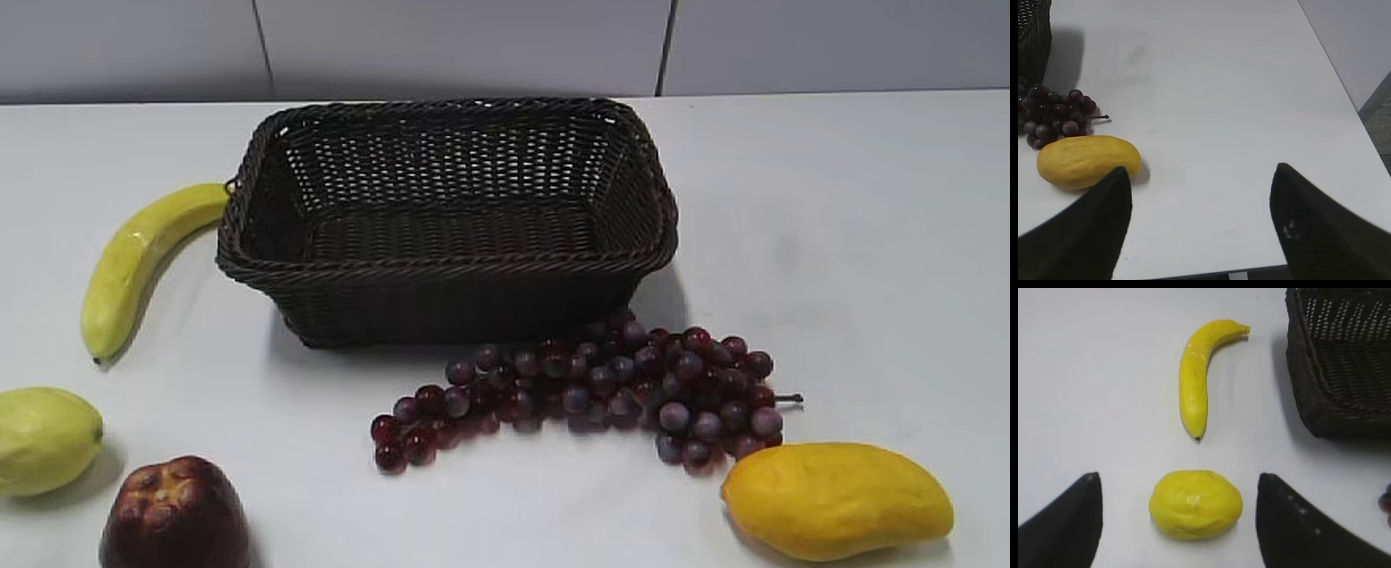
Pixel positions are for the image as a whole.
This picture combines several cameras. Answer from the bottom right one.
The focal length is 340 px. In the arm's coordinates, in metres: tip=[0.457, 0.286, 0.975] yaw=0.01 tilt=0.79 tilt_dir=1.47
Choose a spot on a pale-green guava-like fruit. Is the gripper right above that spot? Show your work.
Pale-green guava-like fruit: at (1196, 504)
Where the gripper would land: (1147, 538)
Offset right in the image ≈ 0.036 m
Offset up in the image ≈ 0.024 m
Image right, in the arm's axes = (cos(yaw), sin(yaw)) = (cos(0.01), sin(0.01)) = (1.000, 0.010)
Image up, in the arm's axes = (-sin(yaw), cos(yaw)) = (-0.010, 1.000)
Move = offset right × image right + offset up × image up = 0.036 × (1.000, 0.010) + 0.024 × (-0.010, 1.000) = (0.036, 0.024) m
Goal = tip + move = (0.457, 0.286) + (0.036, 0.024) = (0.493, 0.310) m
Distance to move = √(0.036² + 0.024²) = 0.043 m
Lined up (within 0.02 m)? 0.043 ≥ 0.02, so no
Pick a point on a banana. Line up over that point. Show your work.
Banana: at (1197, 376)
Where the gripper would land: (1147, 538)
Offset right in the image ≈ 0.049 m
Offset up in the image ≈ 0.172 m
Image right, in the arm's axes = (cos(yaw), sin(yaw)) = (cos(0.01), sin(0.01)) = (1.000, 0.010)
Image up, in the arm's axes = (-sin(yaw), cos(yaw)) = (-0.010, 1.000)
Move = offset right × image right + offset up × image up = 0.049 × (1.000, 0.010) + 0.172 × (-0.010, 1.000) = (0.047, 0.172) m
Goal = tip + move = (0.457, 0.286) + (0.047, 0.172) = (0.504, 0.458) m
Distance to move = √(0.047² + 0.172²) = 0.178 m
Already lined up (within 0.02 m)? 0.178 ≥ 0.02, so no
